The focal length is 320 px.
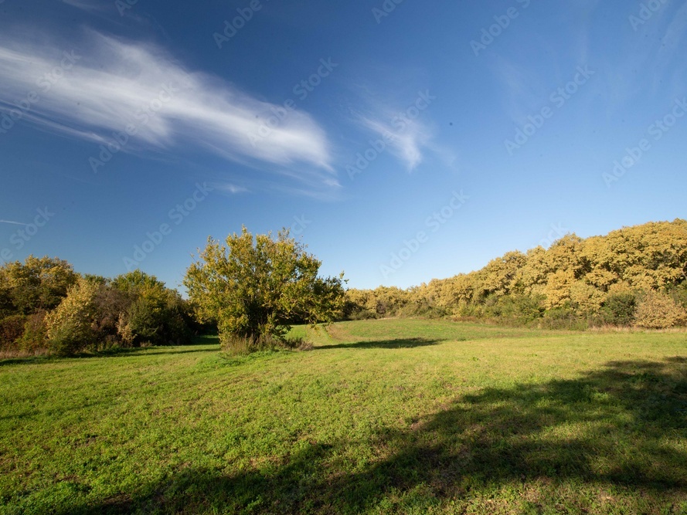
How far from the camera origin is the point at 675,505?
13.6ft

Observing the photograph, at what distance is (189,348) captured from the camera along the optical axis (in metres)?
28.6

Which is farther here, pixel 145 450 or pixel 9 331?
pixel 9 331

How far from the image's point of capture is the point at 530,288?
52.8 metres

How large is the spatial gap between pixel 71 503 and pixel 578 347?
22874 mm

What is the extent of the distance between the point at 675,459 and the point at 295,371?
35.2 feet

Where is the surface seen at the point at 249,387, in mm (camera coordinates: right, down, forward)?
(-3107, 4301, 10388)

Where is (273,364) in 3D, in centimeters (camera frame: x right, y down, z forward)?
(-326, 502, 1477)

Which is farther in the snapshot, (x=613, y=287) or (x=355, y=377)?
(x=613, y=287)

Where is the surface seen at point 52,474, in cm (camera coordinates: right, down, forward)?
(-463, 346, 497)

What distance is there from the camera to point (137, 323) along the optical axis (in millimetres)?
30999

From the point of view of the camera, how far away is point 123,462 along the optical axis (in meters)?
5.37

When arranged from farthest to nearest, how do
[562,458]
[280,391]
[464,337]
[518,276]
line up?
[518,276], [464,337], [280,391], [562,458]

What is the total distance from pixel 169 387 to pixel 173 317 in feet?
107

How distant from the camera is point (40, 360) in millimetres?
17846

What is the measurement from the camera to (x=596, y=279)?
4080 cm

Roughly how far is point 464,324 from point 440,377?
46203 mm

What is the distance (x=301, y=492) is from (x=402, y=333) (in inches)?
1492

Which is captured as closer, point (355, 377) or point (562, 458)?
point (562, 458)

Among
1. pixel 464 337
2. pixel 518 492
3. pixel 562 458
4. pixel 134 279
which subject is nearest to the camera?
pixel 518 492

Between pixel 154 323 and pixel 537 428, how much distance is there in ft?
120

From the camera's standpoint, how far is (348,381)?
11.0 meters

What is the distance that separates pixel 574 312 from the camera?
42.0m
